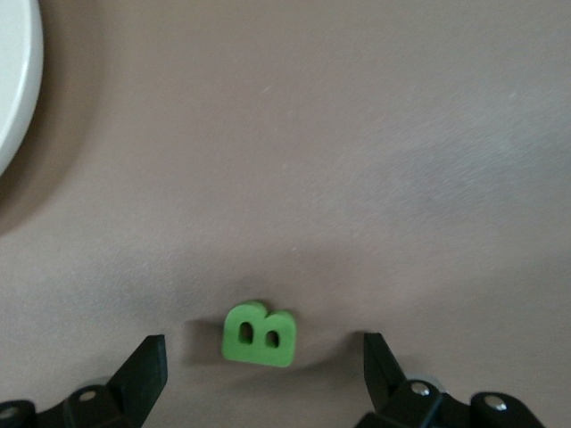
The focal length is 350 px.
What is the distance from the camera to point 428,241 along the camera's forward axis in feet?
0.507

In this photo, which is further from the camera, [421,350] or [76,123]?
[76,123]

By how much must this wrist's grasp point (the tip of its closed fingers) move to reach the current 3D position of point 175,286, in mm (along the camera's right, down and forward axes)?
(-43, -26, 1)

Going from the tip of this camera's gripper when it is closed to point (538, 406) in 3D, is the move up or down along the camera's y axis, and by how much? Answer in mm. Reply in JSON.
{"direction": "down", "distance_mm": 22}

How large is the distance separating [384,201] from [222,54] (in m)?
0.106

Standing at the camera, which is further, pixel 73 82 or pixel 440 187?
pixel 73 82

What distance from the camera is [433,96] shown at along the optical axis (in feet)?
0.519

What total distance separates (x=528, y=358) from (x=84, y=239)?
21.2cm

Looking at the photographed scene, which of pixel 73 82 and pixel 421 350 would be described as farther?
pixel 73 82

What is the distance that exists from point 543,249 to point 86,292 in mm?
213

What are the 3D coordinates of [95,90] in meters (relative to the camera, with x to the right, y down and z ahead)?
(-0.098, -0.064, 0.174)

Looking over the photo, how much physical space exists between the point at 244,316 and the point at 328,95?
0.357 ft

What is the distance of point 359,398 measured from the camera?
0.154 m

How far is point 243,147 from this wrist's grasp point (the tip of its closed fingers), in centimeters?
9.3

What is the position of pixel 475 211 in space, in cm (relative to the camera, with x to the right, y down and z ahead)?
(8.4, -0.2, 15.3)

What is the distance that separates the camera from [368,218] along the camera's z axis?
0.158 metres

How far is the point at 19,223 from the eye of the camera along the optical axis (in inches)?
6.84

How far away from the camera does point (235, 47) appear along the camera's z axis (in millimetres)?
169

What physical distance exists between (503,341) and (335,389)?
0.077 meters

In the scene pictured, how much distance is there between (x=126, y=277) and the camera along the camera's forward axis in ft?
0.548

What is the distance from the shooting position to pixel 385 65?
0.161 m

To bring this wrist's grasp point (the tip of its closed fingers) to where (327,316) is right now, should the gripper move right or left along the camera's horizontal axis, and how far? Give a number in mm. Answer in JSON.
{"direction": "right", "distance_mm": 29}

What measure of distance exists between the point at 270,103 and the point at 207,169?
0.044 metres

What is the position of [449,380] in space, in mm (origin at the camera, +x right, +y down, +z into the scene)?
(71, 72, 150)

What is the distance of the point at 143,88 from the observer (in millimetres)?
172
